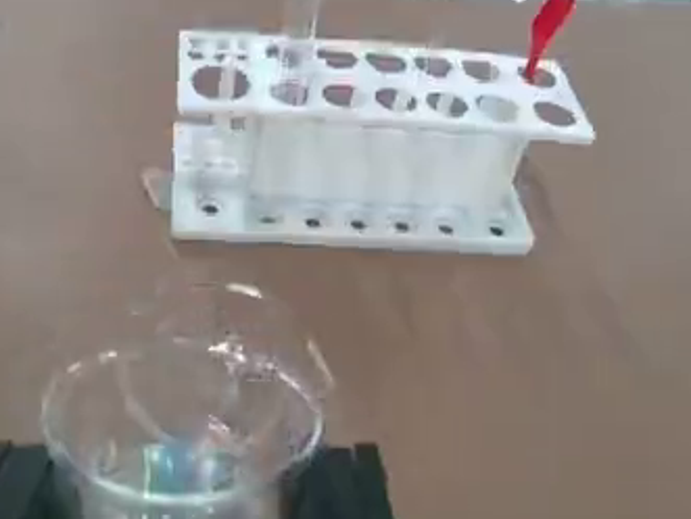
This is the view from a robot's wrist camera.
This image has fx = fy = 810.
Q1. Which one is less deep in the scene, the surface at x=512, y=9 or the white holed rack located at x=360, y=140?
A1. white holed rack located at x=360, y=140

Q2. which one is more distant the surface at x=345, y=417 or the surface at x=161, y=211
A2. surface at x=161, y=211

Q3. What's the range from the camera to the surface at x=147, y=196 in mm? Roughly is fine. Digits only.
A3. 482

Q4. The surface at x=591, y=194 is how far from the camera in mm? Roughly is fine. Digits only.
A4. 566

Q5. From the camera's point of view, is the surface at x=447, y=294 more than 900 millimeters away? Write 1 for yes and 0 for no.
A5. 0

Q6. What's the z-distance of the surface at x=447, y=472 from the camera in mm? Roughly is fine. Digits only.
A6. 402

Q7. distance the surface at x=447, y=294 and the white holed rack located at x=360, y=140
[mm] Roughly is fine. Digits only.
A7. 103

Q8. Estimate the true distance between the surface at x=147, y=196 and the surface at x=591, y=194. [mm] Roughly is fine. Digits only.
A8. 296

